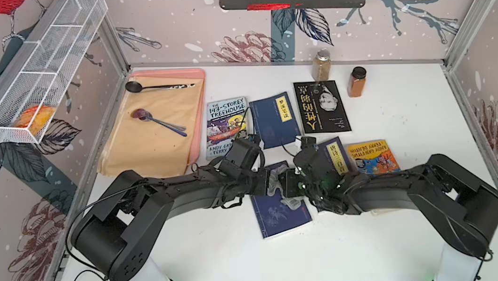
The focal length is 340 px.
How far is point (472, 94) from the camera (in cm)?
115.8
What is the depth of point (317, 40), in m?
1.231
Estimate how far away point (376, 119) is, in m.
1.083
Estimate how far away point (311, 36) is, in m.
1.217
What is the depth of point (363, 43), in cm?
122.9
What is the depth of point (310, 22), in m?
1.177
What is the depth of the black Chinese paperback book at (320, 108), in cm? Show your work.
Edges: (299, 112), (342, 103)
Actual size ≈ 14.5 cm
Size in pixels = √((342 - 299)² + (112 - 103)²) = 44 px
Distance from the camera = focal length · actual size / size in pixels = 340 · 14.5 / 44 = 112.0 cm
